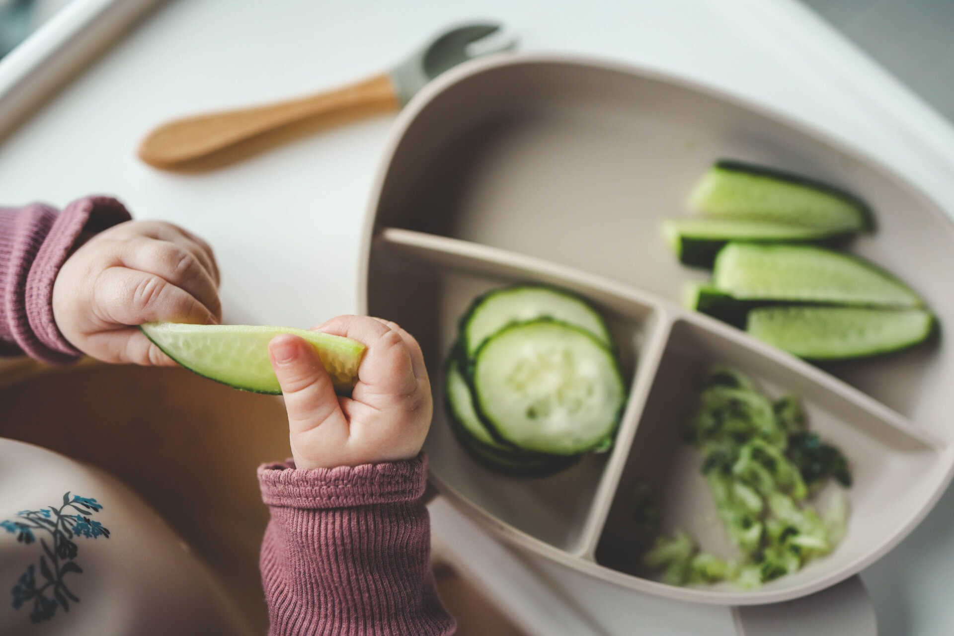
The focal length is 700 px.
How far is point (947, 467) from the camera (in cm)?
31.1
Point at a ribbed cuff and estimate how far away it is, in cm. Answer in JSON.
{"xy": [343, 483], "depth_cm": 22.6}
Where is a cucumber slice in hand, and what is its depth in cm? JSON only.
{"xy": [249, 353], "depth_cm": 21.4}
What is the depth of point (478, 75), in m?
0.332
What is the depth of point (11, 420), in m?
0.269
